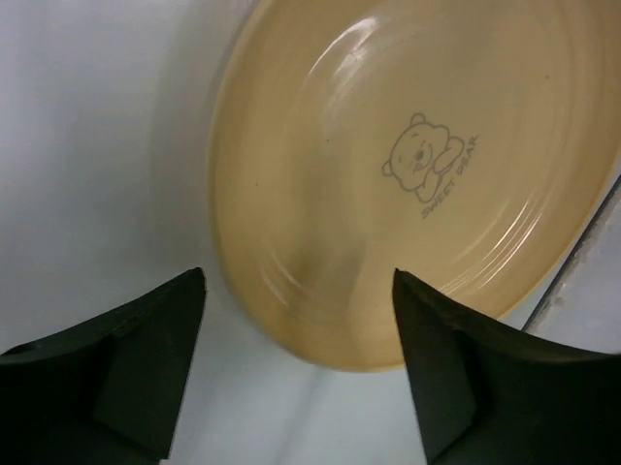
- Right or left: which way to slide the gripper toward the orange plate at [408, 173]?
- Right.
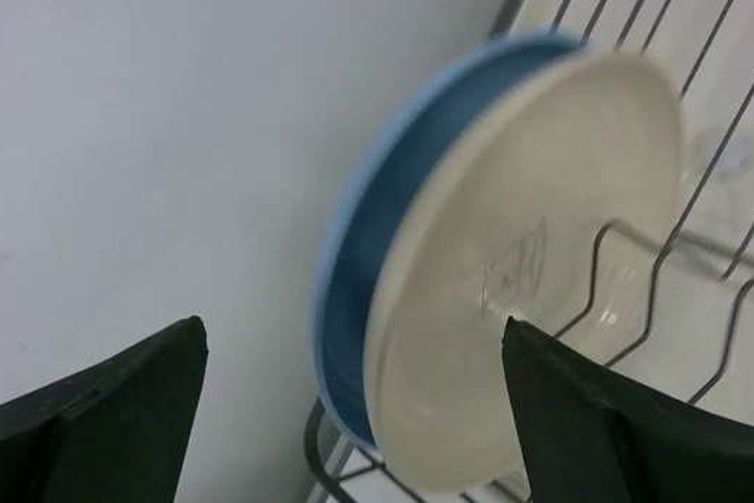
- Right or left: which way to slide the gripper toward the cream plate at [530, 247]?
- Right.
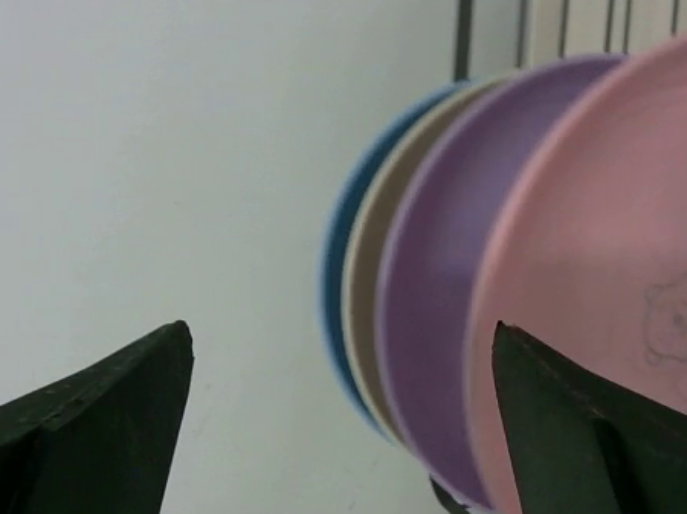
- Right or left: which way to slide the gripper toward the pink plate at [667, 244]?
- Right.
